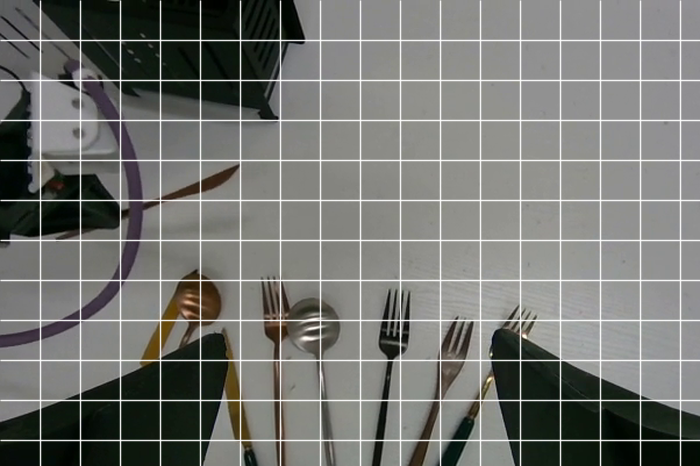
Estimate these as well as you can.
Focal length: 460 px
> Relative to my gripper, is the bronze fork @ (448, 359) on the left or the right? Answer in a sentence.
That's right.
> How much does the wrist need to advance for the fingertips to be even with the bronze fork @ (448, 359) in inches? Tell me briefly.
Estimated 5.1 in.
